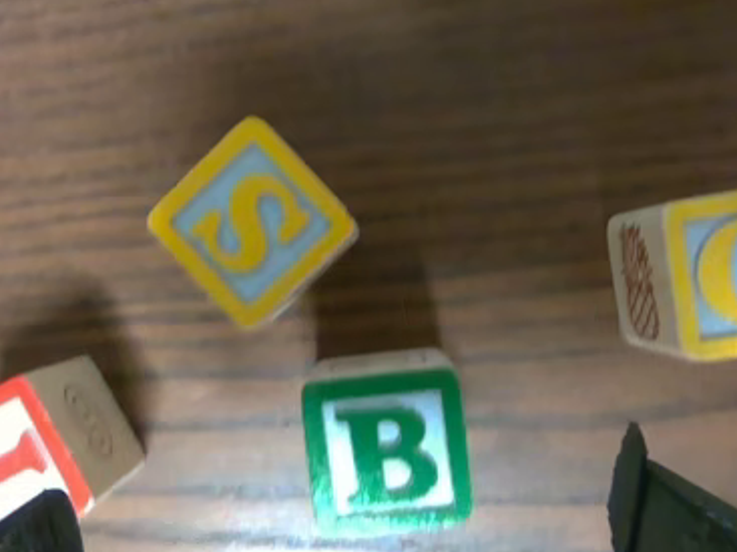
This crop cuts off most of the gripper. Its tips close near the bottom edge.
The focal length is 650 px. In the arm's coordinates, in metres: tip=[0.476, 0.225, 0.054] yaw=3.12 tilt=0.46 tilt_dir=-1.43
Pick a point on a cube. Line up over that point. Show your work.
Cube: at (384, 424)
Going straight down, the gripper lands at: (342, 489)
Error right in the picture ≈ 0.008 m
Error up in the picture ≈ 0.012 m
Picture right, in the arm's axes = (cos(yaw), sin(yaw)) = (cos(3.12), sin(3.12)) = (-1.000, 0.022)
Picture up, in the arm's axes = (-sin(yaw), cos(yaw)) = (-0.022, -1.000)
Move = error right × picture right + error up × picture up = 0.008 × (-1.000, 0.022) + 0.012 × (-0.022, -1.000) = (-0.008, -0.012) m
Goal = tip + move = (0.476, 0.225) + (-0.008, -0.012) = (0.468, 0.213) m
Length of the move = √((-0.008)² + (-0.012)²) = 0.014 m
Already lined up (within 0.02 m)? 0.014 < 0.02, so yes
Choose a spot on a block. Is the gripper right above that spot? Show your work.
Block: at (250, 221)
Going straight down, the gripper lands at: (342, 489)
Error right in the picture ≈ -0.018 m
Error up in the picture ≈ 0.050 m
Picture right, in the arm's axes = (cos(yaw), sin(yaw)) = (cos(3.12), sin(3.12)) = (-1.000, 0.022)
Picture up, in the arm's axes = (-sin(yaw), cos(yaw)) = (-0.022, -1.000)
Move = error right × picture right + error up × picture up = -0.018 × (-1.000, 0.022) + 0.050 × (-0.022, -1.000) = (0.017, -0.050) m
Goal = tip + move = (0.476, 0.225) + (0.017, -0.050) = (0.493, 0.175) m
Length of the move = √(0.017² + (-0.050)²) = 0.053 m
Lined up (within 0.02 m)? 0.053 ≥ 0.02, so no
